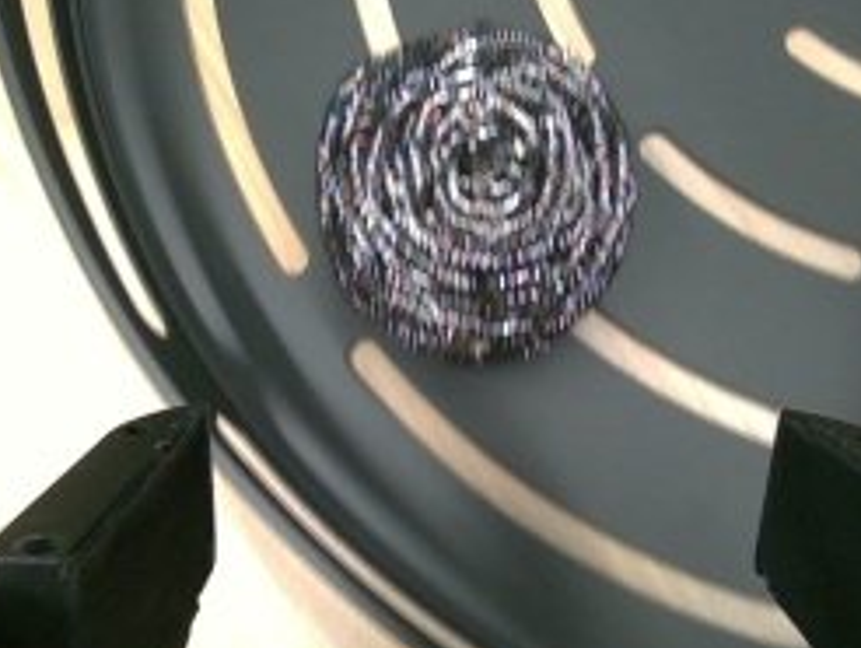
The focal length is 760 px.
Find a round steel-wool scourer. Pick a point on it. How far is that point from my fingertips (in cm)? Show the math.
Where the fingertips would meet: at (472, 436), depth ≈ 11.2 cm
Round steel-wool scourer: at (470, 159), depth ≈ 13.5 cm
Forward = object depth - fingertip depth = 13.5 - 11.2 = 2.3 cm
Right of the fingertips ≈ 0.2 cm
Down from the fingertips ≈ -4.8 cm
Total distance = √(forward² + right² + down²) = √(2.3² + 0.2² + (-4.8)²) = 5.3 cm
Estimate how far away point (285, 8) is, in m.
0.177
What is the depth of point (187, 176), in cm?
17.5
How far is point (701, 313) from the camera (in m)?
0.168
